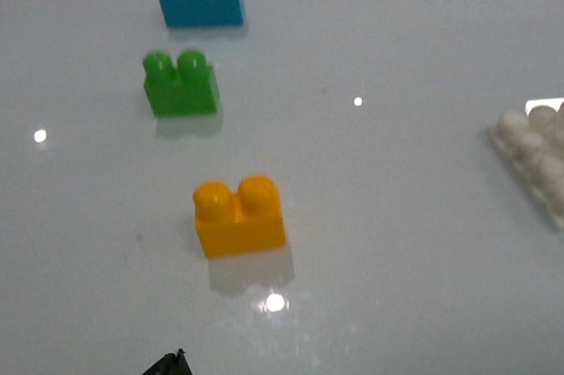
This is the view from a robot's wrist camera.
Input: Measured only along the gripper's pointing direction, how far away from the fingertips is the yellow block at (238, 223) (centimetres)?
Output: The yellow block at (238, 223) lies ahead of the gripper tips, along the gripper axis, by 23 centimeters.
Input: What lateral offset separates the yellow block at (238, 223) from the gripper's fingertips (centimetres)?
Output: The lateral shift required before the jaws line up with the yellow block at (238, 223) is 7 centimeters to the left.
